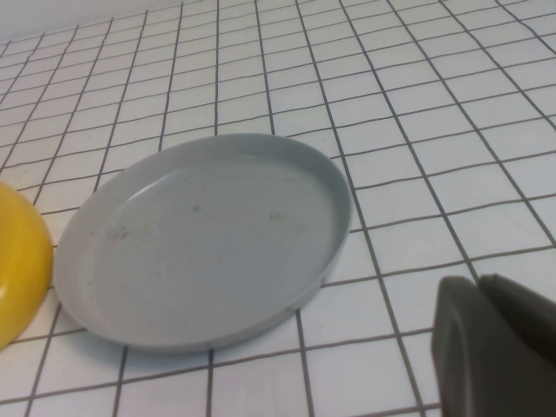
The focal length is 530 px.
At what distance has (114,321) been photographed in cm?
30.6

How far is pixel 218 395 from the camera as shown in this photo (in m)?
0.26

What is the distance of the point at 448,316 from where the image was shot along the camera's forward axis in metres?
0.11

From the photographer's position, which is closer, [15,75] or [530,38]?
[530,38]

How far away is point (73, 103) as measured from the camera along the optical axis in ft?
1.79

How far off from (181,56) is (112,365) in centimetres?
39.8

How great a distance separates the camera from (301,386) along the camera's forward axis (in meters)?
0.26

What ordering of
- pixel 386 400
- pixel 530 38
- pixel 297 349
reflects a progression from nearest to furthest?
pixel 386 400 → pixel 297 349 → pixel 530 38

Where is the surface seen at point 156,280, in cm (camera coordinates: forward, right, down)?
(32.6, -7.4, 3.7)

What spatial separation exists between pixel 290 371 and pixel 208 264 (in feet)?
0.31

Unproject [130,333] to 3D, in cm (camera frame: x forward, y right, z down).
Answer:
(29.7, -8.2, 6.4)

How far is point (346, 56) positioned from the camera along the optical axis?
513 millimetres

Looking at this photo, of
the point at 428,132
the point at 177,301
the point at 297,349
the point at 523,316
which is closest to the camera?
the point at 523,316

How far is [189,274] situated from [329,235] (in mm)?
89

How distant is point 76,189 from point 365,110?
242 millimetres

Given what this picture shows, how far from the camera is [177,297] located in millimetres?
311

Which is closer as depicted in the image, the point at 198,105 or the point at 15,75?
the point at 198,105

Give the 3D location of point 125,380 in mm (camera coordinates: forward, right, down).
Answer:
(278, -79, 85)

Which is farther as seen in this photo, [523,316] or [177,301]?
[177,301]

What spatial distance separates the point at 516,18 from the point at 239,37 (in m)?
0.29

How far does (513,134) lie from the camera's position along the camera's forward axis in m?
0.37

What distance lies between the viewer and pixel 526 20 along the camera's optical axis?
0.50 metres

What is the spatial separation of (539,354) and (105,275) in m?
0.29
